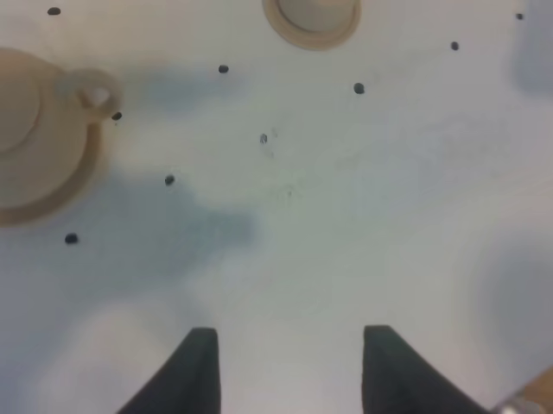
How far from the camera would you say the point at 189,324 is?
12.87 inches

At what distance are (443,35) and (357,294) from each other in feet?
0.668

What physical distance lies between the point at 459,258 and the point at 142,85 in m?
0.248

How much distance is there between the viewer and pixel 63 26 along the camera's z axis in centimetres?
35.4

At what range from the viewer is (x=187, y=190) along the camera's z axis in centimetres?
34.4

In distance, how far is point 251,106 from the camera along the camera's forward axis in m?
0.363

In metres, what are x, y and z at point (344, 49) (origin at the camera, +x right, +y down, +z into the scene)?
(0.049, -0.113, 0.381)

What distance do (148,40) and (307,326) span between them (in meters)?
0.220

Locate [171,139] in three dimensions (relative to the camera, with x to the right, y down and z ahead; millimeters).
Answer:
(-69, -44, 349)

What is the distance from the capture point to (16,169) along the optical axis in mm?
273

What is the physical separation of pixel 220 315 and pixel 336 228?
0.096 metres

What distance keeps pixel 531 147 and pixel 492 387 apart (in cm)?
17.6

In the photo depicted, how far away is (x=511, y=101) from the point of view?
39.4cm

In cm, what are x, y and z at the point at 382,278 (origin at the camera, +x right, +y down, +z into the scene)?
(7.2, 4.9, 35.5)

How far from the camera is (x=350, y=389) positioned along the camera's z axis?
0.337m

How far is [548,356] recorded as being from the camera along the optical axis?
1.219 ft

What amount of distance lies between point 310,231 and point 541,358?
186 millimetres

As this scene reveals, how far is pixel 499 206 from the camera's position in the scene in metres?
0.383
